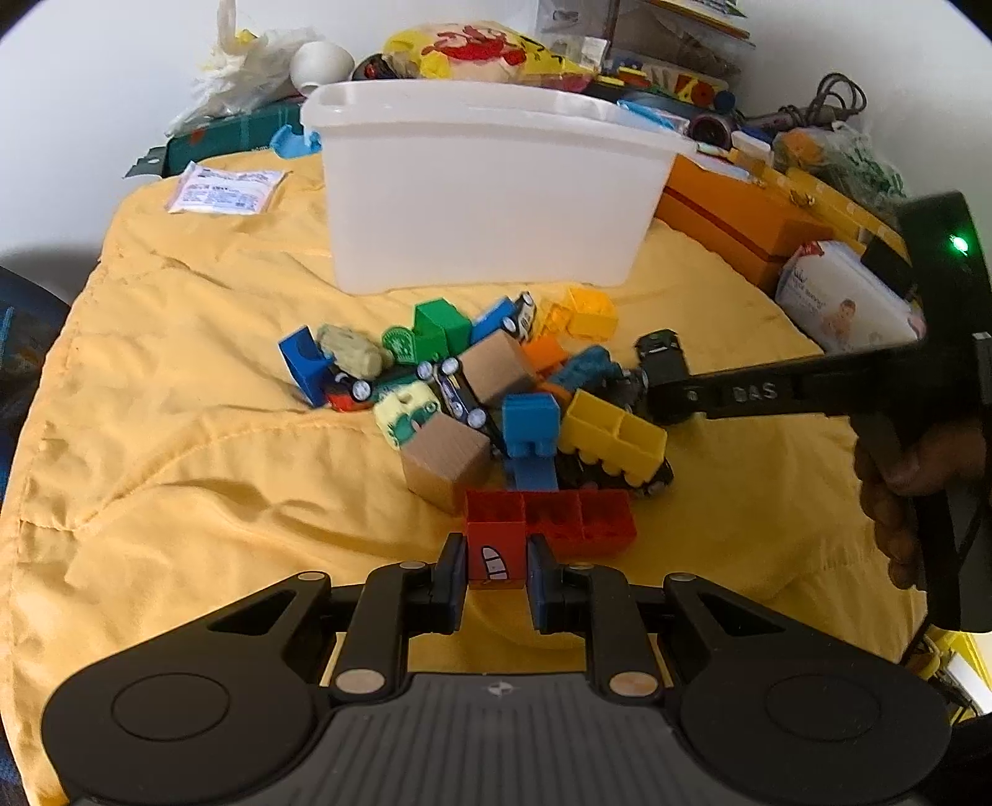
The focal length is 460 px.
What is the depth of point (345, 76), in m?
0.50
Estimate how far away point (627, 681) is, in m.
0.06
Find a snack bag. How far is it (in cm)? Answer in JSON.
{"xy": [477, 51], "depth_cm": 43.4}
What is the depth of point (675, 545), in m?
0.21
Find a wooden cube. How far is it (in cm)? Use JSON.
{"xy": [446, 460], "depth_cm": 19.6}
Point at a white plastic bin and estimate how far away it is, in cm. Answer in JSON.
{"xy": [449, 180], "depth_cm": 25.8}
